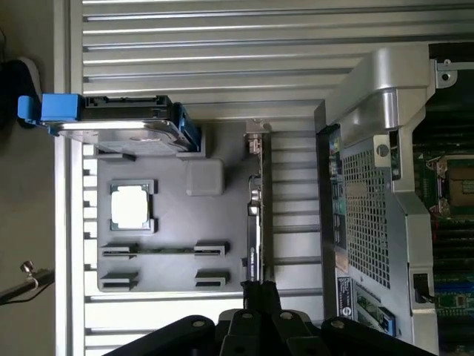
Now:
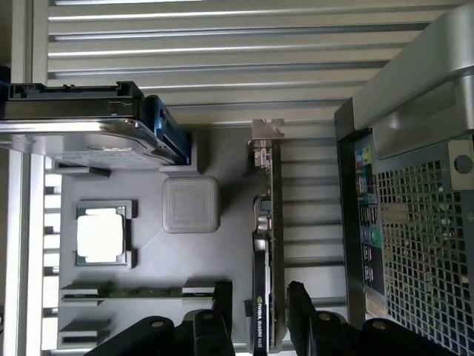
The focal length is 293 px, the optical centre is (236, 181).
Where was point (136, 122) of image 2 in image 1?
[168, 121]
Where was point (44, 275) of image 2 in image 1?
[84, 239]
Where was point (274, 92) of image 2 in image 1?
[266, 93]
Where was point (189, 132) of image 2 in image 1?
[199, 126]
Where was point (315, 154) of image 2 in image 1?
[298, 144]
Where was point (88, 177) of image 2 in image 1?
[118, 162]
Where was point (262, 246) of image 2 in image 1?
[254, 212]
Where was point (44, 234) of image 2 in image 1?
[83, 207]
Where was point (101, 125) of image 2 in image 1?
[144, 124]
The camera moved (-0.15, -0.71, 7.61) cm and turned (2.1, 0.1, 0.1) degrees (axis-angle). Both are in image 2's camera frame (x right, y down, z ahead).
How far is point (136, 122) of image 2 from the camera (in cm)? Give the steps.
In image 1: (168, 121)
Lens distortion: small
Corrected for the turn = (168, 121) rotated by (-2.1, -0.1, -0.1) degrees = (168, 132)
Disparity in x = 168 - 136 = 32 px
Pixels from centre = 168 - 236 = -68 px
Depth = (focal length * move right - pixels from centre * move ahead) / disparity = (293 * (-0.15) - (-68) * 7.61) / 32 = (-43.95 - (-517.48)) / 32 = 473.53 / 32 = 14.8 cm
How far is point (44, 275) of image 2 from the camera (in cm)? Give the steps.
In image 1: (84, 239)
Lens distortion: small
Corrected for the turn = (84, 239) rotated by (-2.1, -0.1, -0.1) degrees = (82, 251)
Disparity in x = 82 - 44 = 38 px
Pixels from centre = 82 - 236 = -154 px
Depth = (focal length * move right - pixels from centre * move ahead) / disparity = (293 * (-0.15) - (-154) * 7.61) / 38 = (-43.95 - (-1171.94)) / 38 = 1127.99 / 38 = 29.7 cm
